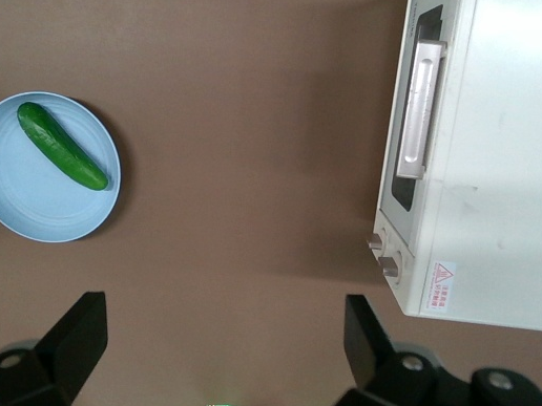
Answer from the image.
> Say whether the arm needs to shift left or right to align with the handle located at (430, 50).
right
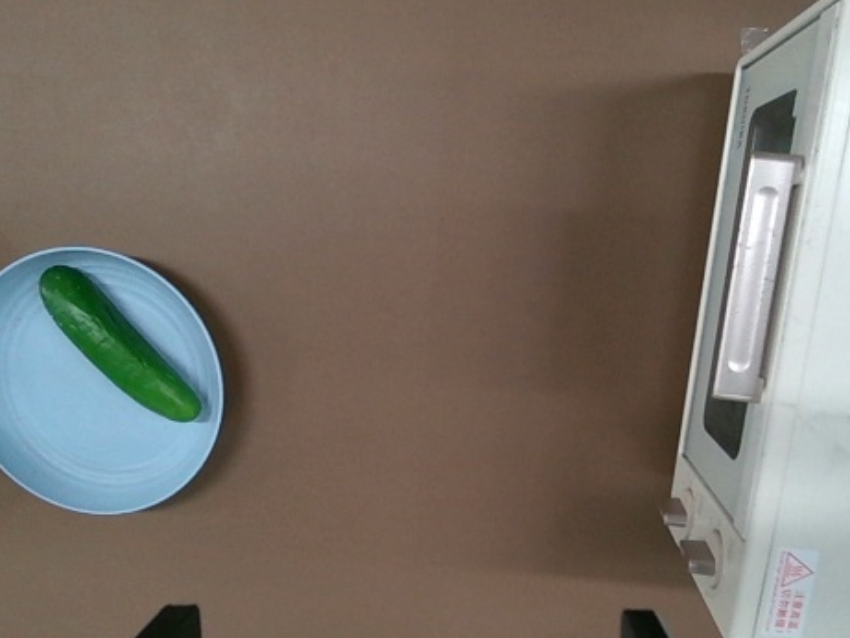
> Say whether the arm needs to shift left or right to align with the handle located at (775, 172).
right
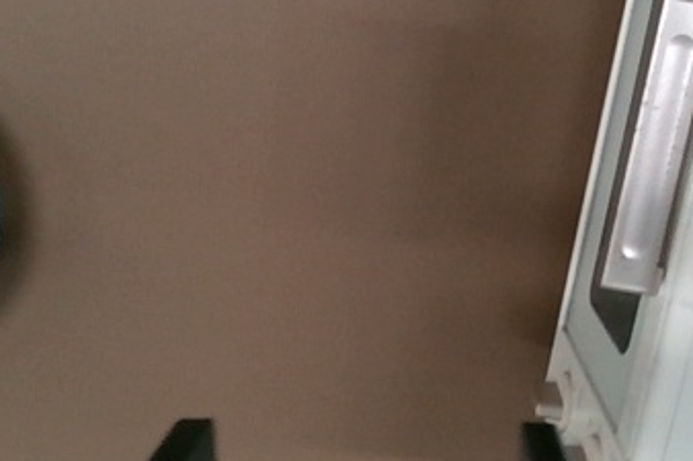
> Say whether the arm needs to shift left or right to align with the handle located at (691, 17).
right
